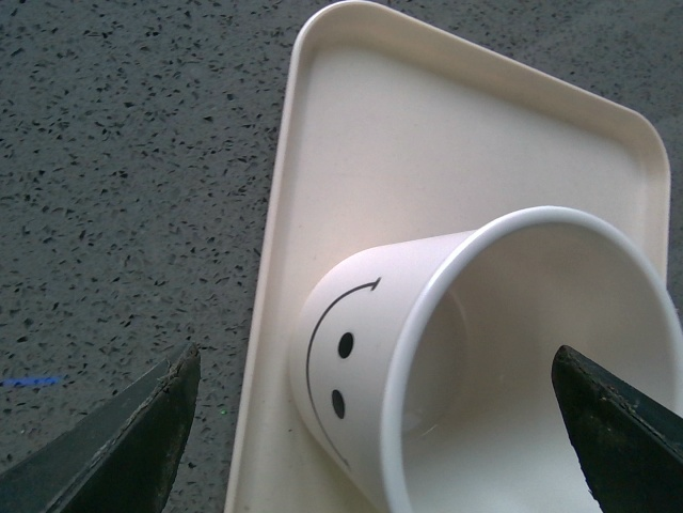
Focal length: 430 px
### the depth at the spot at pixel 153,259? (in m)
0.148m

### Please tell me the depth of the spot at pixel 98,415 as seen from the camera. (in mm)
73mm

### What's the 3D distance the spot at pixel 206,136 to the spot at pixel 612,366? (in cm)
15.4cm

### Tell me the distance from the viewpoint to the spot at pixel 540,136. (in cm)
22.0cm

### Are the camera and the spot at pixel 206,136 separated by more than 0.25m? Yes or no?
no

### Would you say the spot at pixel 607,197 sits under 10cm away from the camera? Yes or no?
no

